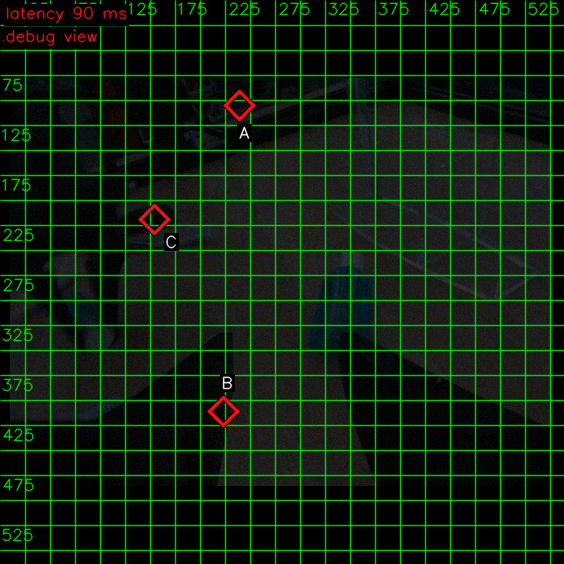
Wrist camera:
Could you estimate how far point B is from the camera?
About 8.6 cm.
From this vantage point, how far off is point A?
About 203.2 cm.
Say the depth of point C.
About 29.9 cm.
